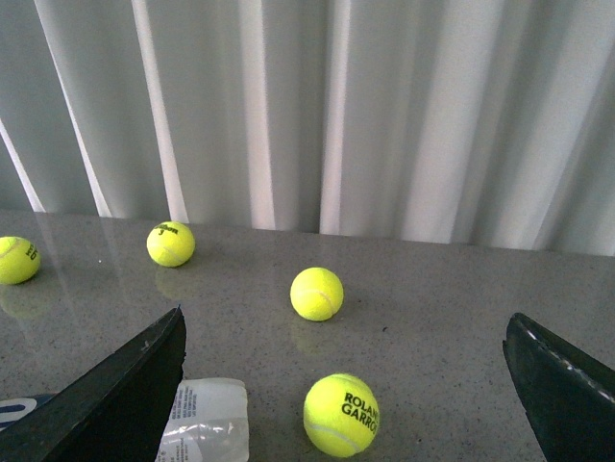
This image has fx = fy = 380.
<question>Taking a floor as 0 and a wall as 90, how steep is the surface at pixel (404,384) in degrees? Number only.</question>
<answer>0</answer>
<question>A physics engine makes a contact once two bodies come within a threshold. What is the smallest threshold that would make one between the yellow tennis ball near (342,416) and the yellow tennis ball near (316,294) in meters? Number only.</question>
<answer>0.125</answer>
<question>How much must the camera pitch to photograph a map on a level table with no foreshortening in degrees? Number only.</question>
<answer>60</answer>
